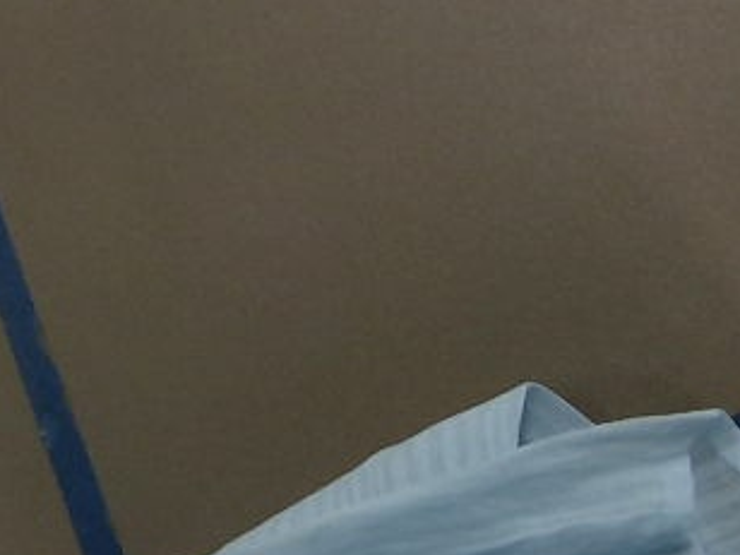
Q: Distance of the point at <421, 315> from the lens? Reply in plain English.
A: The estimated depth of the point at <421, 315> from the camera is 25.8 cm.
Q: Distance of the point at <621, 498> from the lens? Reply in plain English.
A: The estimated depth of the point at <621, 498> from the camera is 23.9 cm.
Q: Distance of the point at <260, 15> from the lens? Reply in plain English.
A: The estimated depth of the point at <260, 15> from the camera is 27.8 cm.
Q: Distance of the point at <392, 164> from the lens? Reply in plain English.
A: The estimated depth of the point at <392, 164> from the camera is 26.5 cm.
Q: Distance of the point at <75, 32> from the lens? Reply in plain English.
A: The estimated depth of the point at <75, 32> from the camera is 28.7 cm.
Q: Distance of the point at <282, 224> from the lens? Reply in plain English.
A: The estimated depth of the point at <282, 224> from the camera is 26.8 cm.
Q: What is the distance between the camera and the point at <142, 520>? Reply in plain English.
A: From where the picture was taken, the point at <142, 520> is about 26.2 cm away.
